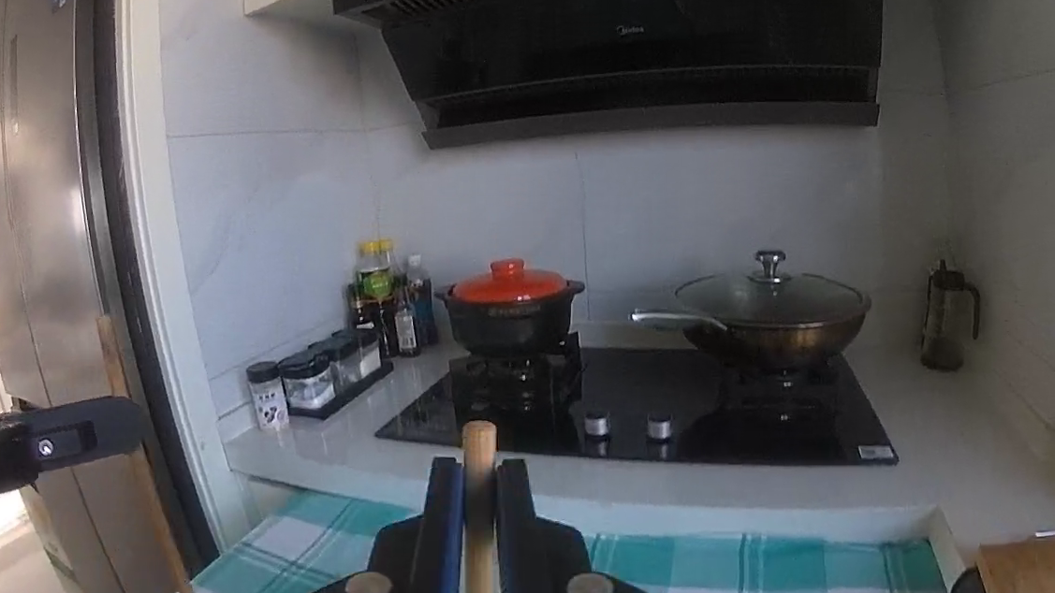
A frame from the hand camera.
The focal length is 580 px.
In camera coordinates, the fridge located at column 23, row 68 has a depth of 0.822 m.
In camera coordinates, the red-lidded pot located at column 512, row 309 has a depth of 0.881 m.
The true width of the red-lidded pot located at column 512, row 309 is 0.208 m.
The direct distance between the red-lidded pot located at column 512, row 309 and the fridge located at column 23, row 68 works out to 1.104 m.
